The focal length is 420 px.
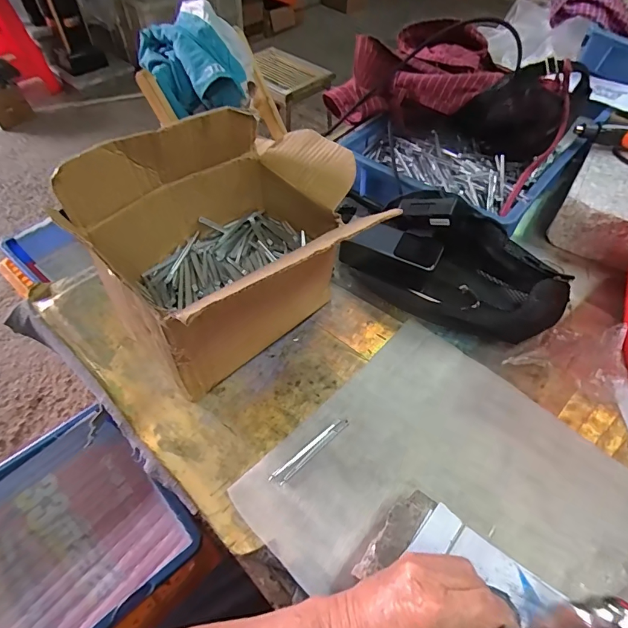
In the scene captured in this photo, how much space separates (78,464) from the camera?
2.190 feet

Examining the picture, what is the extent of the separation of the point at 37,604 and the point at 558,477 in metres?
0.65

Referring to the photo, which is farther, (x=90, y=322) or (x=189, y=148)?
(x=90, y=322)

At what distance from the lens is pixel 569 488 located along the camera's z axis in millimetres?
403

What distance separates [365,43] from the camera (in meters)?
0.60

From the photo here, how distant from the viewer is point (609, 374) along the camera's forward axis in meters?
0.47

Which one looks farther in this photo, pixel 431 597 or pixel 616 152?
pixel 616 152

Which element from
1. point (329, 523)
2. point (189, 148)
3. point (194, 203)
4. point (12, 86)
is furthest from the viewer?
point (12, 86)

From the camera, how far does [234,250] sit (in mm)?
497

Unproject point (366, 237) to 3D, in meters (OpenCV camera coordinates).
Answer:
(0.068, -0.099, 0.538)

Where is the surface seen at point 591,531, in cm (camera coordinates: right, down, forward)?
(25.2, 19.8, 37.9)

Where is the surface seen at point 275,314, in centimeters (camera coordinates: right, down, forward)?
(-4.2, 0.0, 44.7)

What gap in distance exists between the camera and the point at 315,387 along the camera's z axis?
47.3 centimetres

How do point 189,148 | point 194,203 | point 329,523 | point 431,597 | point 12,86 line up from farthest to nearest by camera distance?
point 12,86, point 194,203, point 189,148, point 329,523, point 431,597

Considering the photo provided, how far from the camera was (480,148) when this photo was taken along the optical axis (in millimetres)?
654

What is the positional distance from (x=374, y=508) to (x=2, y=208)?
4.624 feet

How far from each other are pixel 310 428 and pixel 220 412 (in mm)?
99

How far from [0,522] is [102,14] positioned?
5.122ft

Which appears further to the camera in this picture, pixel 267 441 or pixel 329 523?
pixel 267 441

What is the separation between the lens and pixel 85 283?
555mm

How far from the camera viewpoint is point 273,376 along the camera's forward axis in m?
0.48

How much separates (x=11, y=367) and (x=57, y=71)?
1092mm

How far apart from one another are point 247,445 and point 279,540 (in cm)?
9.6
